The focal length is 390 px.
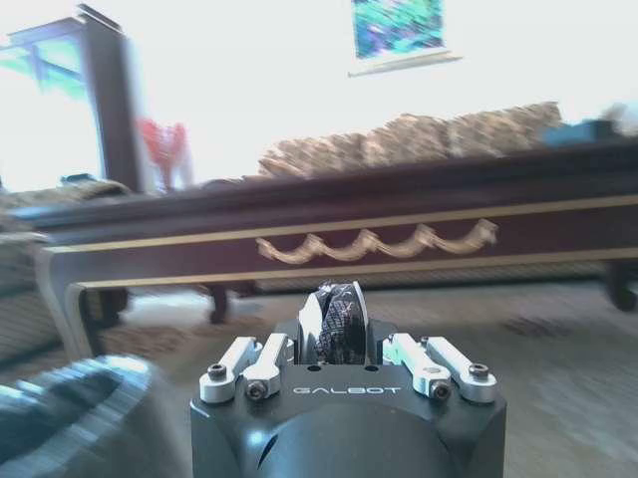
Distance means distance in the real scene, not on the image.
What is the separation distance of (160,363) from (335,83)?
2.28 meters

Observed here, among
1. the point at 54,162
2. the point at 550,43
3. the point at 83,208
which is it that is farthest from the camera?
the point at 54,162

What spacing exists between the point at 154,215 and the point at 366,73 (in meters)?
2.31

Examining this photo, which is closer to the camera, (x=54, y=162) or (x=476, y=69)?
(x=476, y=69)

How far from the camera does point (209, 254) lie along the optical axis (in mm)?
861

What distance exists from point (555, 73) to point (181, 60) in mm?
2676

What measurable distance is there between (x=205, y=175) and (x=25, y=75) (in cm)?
158.8

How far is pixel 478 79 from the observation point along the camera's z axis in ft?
8.43

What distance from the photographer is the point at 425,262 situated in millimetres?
755

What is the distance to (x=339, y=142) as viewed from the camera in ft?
8.39

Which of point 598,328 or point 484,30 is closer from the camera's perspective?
point 598,328

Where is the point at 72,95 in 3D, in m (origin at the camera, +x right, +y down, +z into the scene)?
(-1.818, -1.105, 2.908)

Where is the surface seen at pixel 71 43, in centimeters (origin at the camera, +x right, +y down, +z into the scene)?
(-177.1, -145.1, 282.1)

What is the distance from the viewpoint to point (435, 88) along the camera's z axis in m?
2.64

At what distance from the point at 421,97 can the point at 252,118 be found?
48.94 inches

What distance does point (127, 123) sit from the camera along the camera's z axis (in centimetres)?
313.6

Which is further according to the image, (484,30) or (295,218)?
(484,30)

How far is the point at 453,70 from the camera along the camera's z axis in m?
2.60

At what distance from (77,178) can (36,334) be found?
6.497 ft

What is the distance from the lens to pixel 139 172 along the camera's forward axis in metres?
3.24

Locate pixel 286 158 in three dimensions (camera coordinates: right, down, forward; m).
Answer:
(-0.185, -0.557, 2.620)

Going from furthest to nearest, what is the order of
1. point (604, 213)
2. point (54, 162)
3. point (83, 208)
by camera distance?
point (54, 162) → point (83, 208) → point (604, 213)

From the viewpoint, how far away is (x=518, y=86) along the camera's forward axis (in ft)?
8.24
